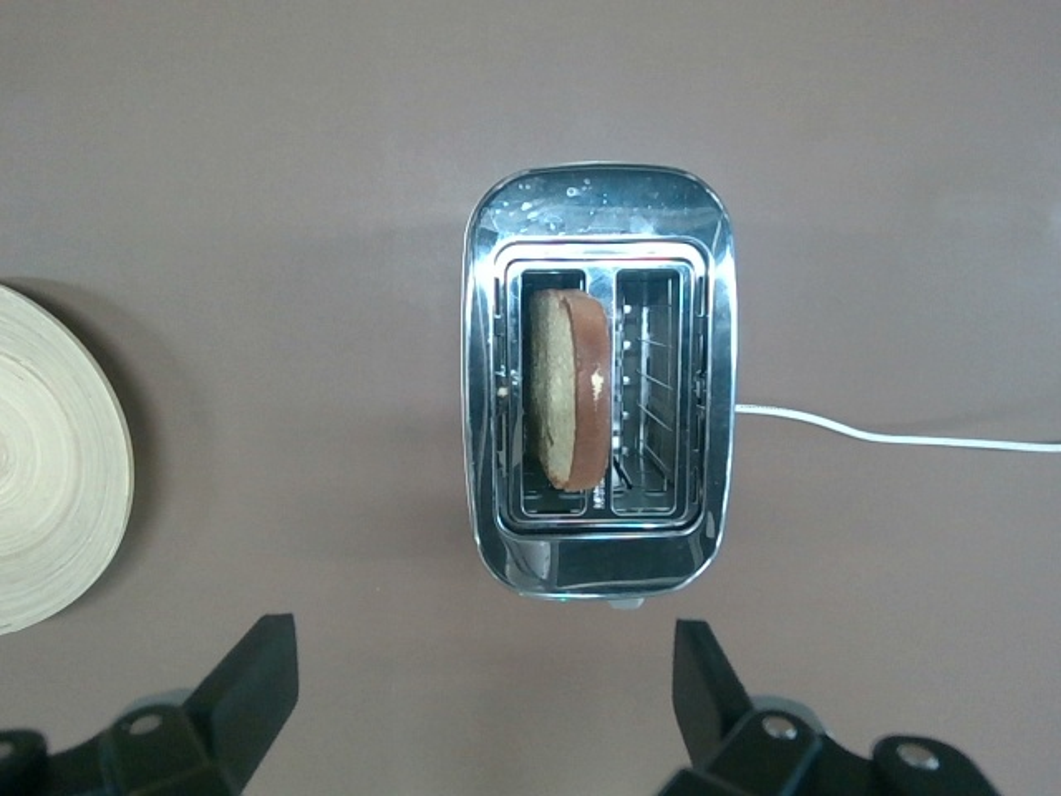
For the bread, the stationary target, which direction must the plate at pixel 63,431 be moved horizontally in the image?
Right.

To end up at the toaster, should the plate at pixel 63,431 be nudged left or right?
Right.

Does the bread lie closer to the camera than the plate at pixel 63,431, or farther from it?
Closer.

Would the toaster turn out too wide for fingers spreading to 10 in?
No.

